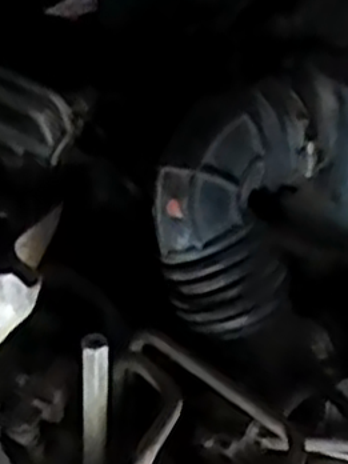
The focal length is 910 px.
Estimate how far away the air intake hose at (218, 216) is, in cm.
58.6
